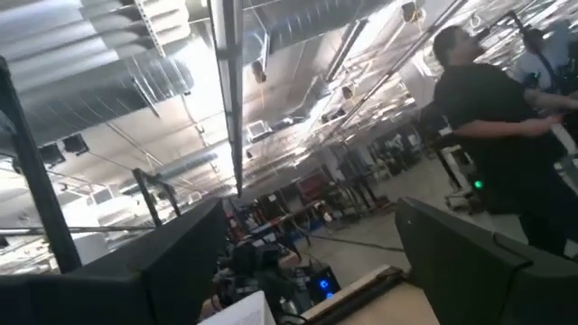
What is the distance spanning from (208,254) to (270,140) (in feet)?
17.012

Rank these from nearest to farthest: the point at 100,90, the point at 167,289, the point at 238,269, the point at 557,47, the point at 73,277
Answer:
1. the point at 73,277
2. the point at 167,289
3. the point at 238,269
4. the point at 100,90
5. the point at 557,47

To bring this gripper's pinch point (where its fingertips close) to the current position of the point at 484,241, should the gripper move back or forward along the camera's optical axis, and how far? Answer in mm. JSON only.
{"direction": "back", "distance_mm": 40}

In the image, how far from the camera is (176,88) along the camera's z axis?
2388 millimetres

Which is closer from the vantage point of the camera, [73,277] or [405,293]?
[73,277]

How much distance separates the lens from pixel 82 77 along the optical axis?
2.048 m

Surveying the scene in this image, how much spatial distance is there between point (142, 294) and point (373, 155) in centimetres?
510.2

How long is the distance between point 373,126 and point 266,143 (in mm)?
1862

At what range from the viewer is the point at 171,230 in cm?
7.5

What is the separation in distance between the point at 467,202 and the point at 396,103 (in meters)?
1.986

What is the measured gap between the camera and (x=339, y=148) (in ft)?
16.762

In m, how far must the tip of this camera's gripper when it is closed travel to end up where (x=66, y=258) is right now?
0.838

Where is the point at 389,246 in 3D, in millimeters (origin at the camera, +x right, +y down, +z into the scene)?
(1267, 1055, 3637)

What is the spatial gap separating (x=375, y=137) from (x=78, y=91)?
414.1 cm

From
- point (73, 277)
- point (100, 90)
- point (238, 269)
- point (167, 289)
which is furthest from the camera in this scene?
point (100, 90)

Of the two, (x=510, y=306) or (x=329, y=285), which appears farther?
(x=329, y=285)

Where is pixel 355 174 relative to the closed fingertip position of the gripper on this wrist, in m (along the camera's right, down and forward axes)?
(1.143, 0.197, 4.907)

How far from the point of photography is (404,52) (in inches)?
174.23

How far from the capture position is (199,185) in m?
4.961

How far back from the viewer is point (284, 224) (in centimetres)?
503.1

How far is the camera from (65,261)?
0.702 metres

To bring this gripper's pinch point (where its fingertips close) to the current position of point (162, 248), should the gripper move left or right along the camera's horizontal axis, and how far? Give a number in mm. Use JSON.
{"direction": "left", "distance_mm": 39}

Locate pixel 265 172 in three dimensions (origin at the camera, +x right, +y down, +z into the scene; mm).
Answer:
(-398, 189, 5164)

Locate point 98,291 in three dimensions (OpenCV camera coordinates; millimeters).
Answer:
(-29, 20, 45)

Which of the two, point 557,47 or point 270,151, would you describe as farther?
point 270,151

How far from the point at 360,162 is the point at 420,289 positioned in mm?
4426

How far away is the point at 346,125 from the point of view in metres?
5.088
